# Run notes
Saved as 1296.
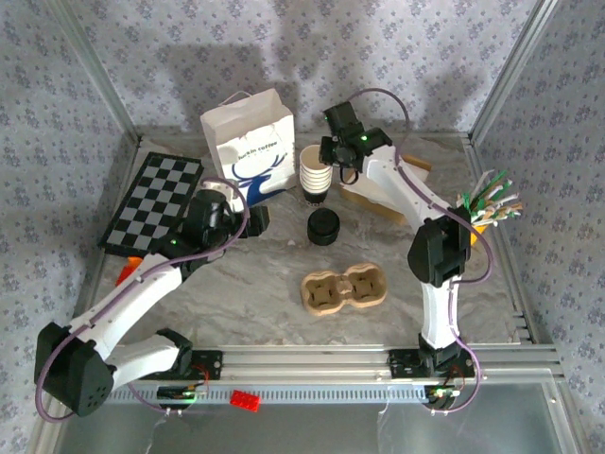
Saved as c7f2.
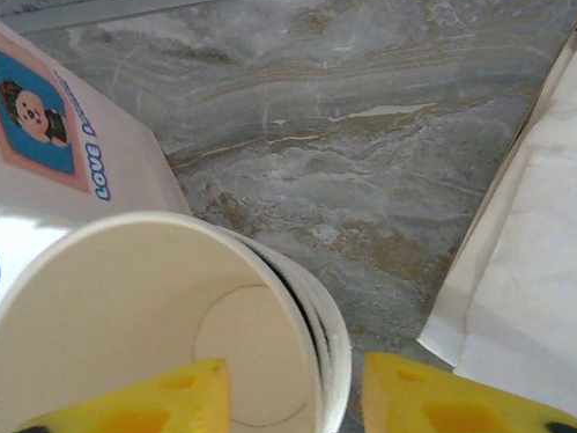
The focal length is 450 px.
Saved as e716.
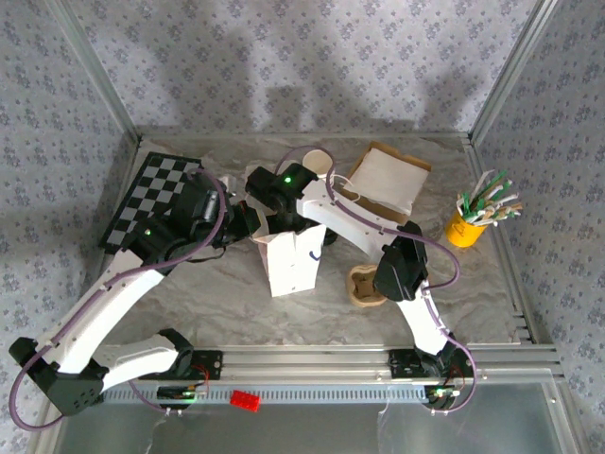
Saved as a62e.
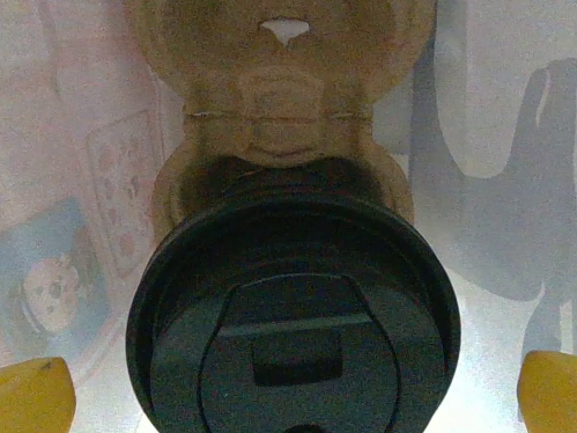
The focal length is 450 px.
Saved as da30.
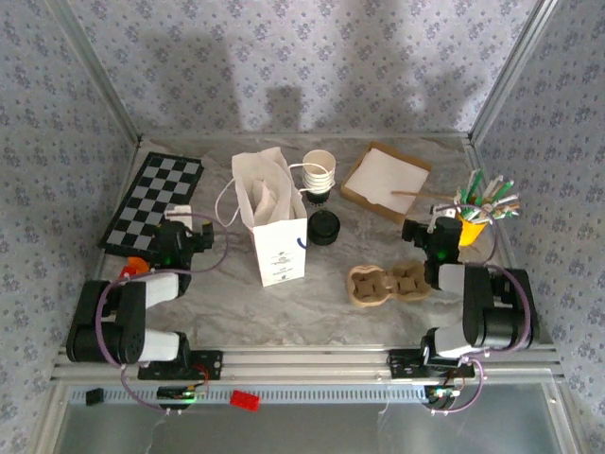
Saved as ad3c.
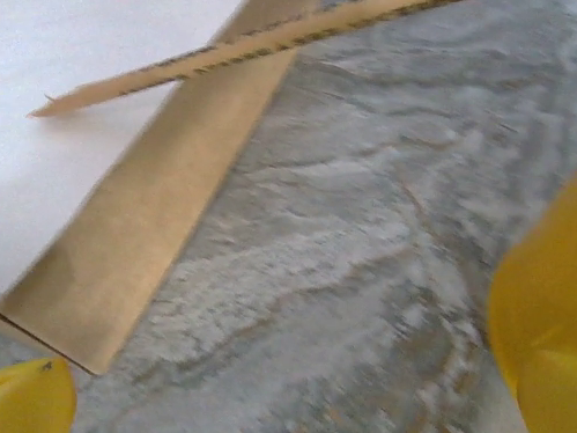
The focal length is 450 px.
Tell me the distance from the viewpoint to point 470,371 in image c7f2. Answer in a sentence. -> The z-distance from the camera to point 470,371 in image c7f2 is 0.191 m.
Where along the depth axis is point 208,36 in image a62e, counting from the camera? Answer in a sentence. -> Point 208,36 in image a62e lies at roughly 0.120 m from the camera.
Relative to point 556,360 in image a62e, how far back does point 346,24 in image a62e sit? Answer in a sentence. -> Measured from the camera, point 346,24 in image a62e sits behind point 556,360 in image a62e by 0.037 m.
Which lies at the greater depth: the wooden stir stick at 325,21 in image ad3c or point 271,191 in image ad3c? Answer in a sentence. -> Seen from the camera, of the wooden stir stick at 325,21 in image ad3c and point 271,191 in image ad3c the further one is point 271,191 in image ad3c.
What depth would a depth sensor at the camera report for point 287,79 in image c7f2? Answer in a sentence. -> Point 287,79 in image c7f2 appears at a camera distance of 0.332 m.
